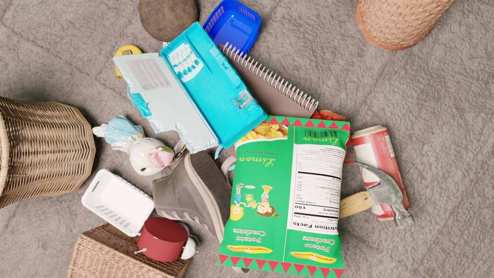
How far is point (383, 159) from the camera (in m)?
0.625
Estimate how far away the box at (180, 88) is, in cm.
59.8
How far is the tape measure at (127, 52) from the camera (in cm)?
71.9
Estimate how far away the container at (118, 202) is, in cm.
69.5
